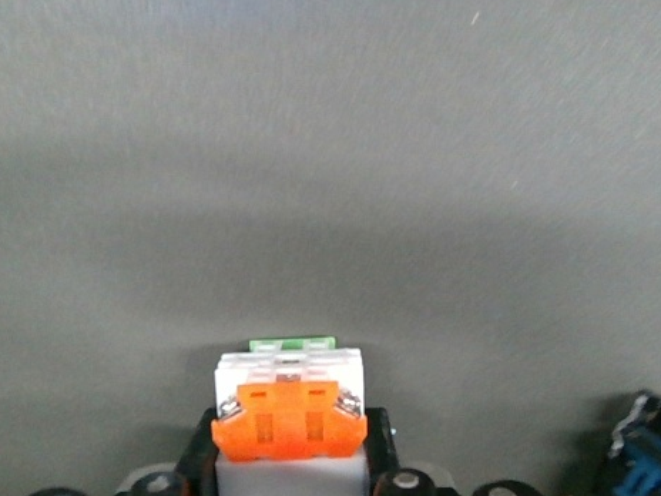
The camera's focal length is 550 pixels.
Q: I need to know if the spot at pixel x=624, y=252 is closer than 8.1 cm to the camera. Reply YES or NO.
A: NO
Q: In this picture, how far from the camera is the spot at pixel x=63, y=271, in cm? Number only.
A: 14.8
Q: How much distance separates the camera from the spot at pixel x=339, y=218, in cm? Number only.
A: 15.2
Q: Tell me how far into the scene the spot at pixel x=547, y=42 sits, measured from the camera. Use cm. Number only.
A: 14.8
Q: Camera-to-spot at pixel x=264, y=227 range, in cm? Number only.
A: 15.1
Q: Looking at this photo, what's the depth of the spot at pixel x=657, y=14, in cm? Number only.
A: 14.9
